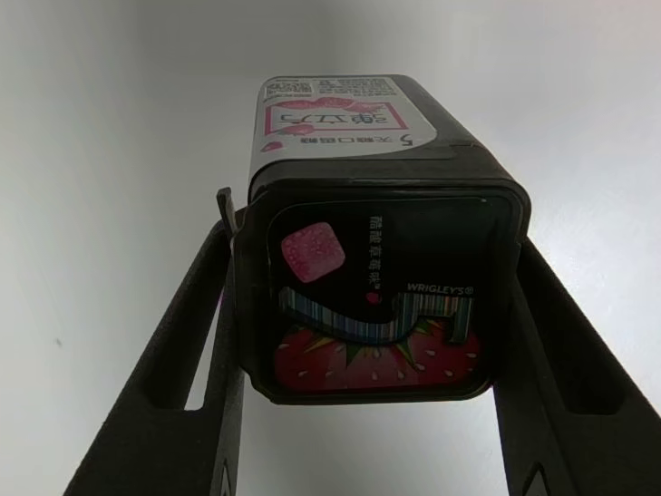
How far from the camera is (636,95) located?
0.23 metres

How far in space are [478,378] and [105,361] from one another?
0.701ft

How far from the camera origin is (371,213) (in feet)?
0.32

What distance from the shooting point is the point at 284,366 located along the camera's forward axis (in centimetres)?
10.6

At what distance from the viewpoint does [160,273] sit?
0.26 metres

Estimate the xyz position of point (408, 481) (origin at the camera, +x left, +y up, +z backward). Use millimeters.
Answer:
(-37, -111, -278)

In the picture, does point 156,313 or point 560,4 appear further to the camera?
point 156,313

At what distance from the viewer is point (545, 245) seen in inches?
9.67

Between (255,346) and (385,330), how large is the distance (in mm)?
23

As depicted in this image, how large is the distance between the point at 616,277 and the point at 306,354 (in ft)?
0.61

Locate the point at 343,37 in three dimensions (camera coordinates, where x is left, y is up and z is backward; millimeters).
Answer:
(-5, 82, -231)

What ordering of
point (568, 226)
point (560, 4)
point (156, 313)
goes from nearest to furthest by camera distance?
point (560, 4)
point (568, 226)
point (156, 313)

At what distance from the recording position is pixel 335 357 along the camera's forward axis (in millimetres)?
106

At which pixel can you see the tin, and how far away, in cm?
(373, 286), 10.1 cm

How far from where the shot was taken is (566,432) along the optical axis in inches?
3.21

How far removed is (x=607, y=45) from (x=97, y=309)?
0.24 m

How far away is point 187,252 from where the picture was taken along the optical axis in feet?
0.84

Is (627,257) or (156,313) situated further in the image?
(156,313)
